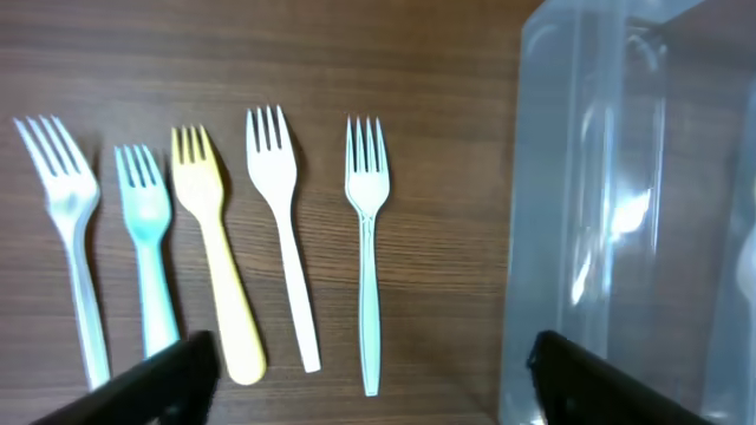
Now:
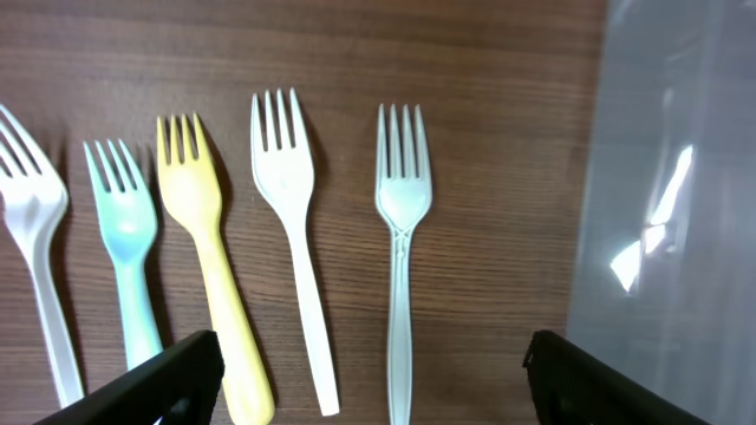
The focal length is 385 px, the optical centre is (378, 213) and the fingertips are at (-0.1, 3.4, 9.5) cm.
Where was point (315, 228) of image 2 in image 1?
[297, 215]
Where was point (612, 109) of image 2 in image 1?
[530, 119]
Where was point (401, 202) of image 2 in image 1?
[365, 193]
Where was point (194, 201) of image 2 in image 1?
[201, 194]
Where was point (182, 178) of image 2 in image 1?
[192, 176]
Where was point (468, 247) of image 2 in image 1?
[422, 229]
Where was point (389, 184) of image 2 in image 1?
[355, 179]
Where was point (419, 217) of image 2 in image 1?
[381, 205]
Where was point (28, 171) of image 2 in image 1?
[70, 171]
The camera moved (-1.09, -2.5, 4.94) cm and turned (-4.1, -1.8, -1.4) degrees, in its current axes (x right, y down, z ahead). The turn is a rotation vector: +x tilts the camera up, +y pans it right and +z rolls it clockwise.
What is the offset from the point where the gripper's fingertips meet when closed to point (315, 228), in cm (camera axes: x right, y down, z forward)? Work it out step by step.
In image 1: (297, 215)
Lens distortion: small
With the camera's turn undone = (297, 215) rotated by (4.1, 1.8, 1.4) degrees = (310, 186)
Shift in y = 186 - 228 = -42 px
Pixels from centre = 186 - 213 = -27 px
Depth = (focal length * move down - pixels from centre * move ahead) / shift = (385 * (-2.5) - (-27) * 4.94) / (-42) = (-962.5 - (-133.38)) / (-42) = -829.12 / (-42) = 19.7 cm
Right of the camera = (x - centre x) * depth / focal length = (315 - 378) * 19.7 / 385 = -3.2 cm
Down from the camera = (y - centre y) * depth / focal length = (228 - 213) * 19.7 / 385 = 0.8 cm
Offset = (right, down, depth) - fingertips = (-3.2, 0.8, 19.7) - (-0.1, 3.4, 9.5) = (-3.1, -2.6, 10.2) cm
Would the fingertips close on that exact spot? no
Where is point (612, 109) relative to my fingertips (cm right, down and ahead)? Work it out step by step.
In image 1: (530, 119)
Lens distortion: small
With the camera's turn undone = (530, 119) rotated by (4.1, 1.8, 1.4) degrees = (550, 92)
Shift in x = 550 - 612 = -62 px
Pixels from centre = 550 - 378 = 172 px
Depth = (focal length * move right - pixels from centre * move ahead) / shift = (385 * (-1.09) - 172 * 4.94) / (-62) = (-419.65 - 849.68) / (-62) = -1269.33 / (-62) = 20.5 cm
Right of the camera: about 12.6 cm
Down from the camera: about -5.7 cm
Offset = (right, down, depth) - fingertips = (12.6, -5.7, 20.5) - (-0.1, 3.4, 9.5) = (12.7, -9.1, 11.0) cm
Would the fingertips close on that exact spot? no
